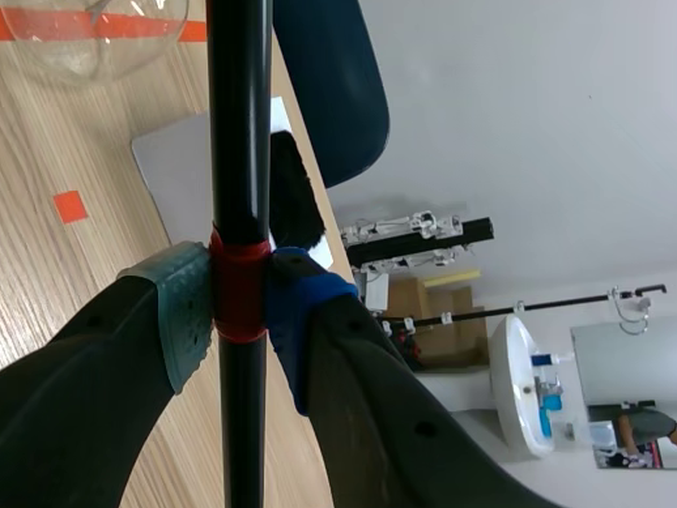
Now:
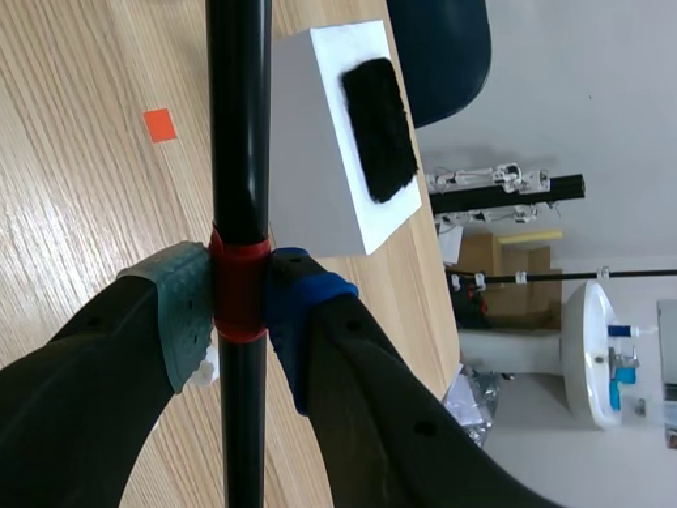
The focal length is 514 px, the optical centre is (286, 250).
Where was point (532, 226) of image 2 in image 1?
[452, 268]
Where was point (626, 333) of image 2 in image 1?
[548, 362]
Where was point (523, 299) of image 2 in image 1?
[452, 339]
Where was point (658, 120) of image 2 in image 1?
[546, 165]
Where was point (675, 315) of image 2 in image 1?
[587, 340]
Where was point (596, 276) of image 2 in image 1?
[513, 310]
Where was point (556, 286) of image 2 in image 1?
[480, 323]
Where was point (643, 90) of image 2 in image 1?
[530, 140]
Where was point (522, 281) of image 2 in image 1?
[448, 321]
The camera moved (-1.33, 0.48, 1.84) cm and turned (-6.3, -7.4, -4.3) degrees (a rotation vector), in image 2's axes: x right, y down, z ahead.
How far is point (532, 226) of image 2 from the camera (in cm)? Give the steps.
Match in image 1: (452, 268)
Lens distortion: small
Without the rotation = (452, 268) rotated by (6.3, 7.4, 4.3) degrees = (529, 227)
Parallax in x = 529 − 532 = -3 px, too small to triangulate
Depth by eye ≈ 221.0 cm
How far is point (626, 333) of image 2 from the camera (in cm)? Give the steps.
Match in image 1: (548, 362)
Lens distortion: small
Without the rotation = (548, 362) rotated by (6.3, 7.4, 4.3) degrees = (623, 333)
Parallax in x = 623 − 626 = -3 px, too small to triangulate
Depth by eye ≈ 223.1 cm
